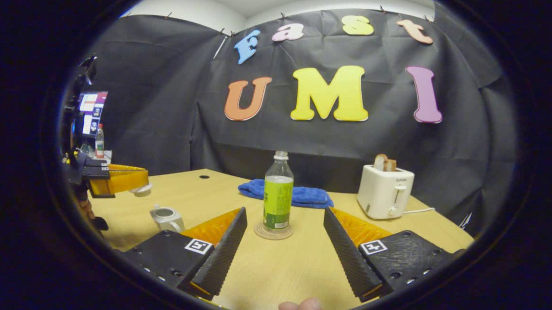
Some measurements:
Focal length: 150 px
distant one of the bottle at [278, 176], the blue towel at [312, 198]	The blue towel
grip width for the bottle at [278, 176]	5.9 cm
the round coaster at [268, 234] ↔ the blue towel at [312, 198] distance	25.1 cm
